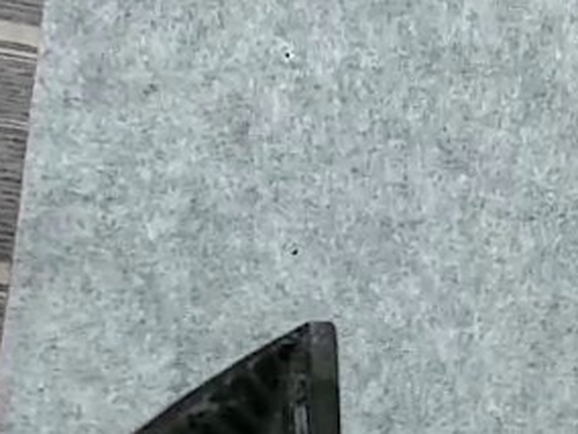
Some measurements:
Which one is farther, camera-wise: the spot at (13, 62) or the spot at (135, 121)? the spot at (13, 62)
Is the gap between the camera and the spot at (489, 377) smaller than 14 inches? yes
How far into the scene is the spot at (548, 202), counting from the camera? 9 inches
